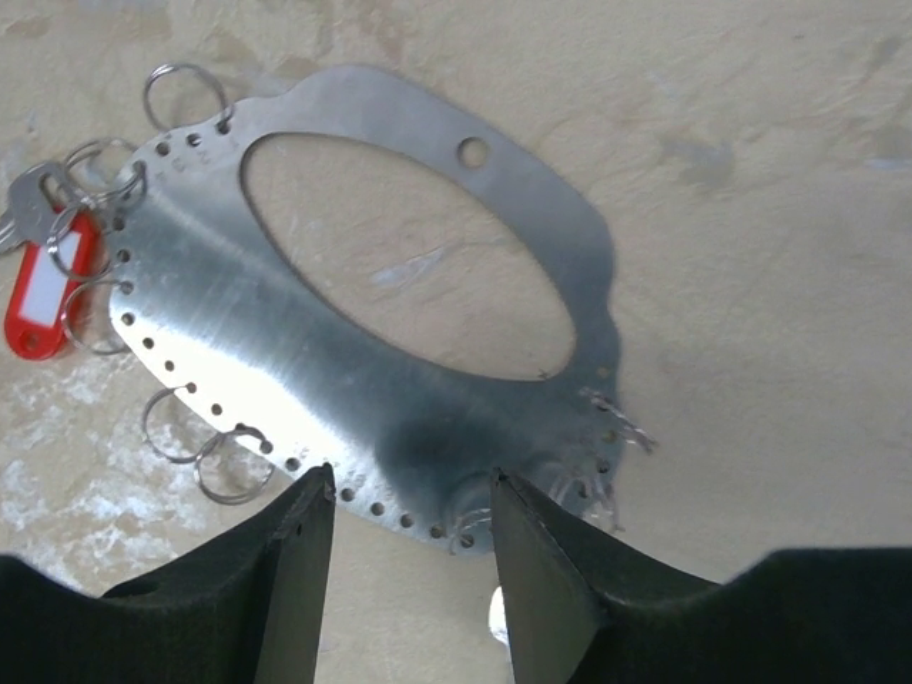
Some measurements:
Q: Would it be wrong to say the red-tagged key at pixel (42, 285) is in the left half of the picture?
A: no
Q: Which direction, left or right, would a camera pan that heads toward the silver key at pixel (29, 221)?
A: left
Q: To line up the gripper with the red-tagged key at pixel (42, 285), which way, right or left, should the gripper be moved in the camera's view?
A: left
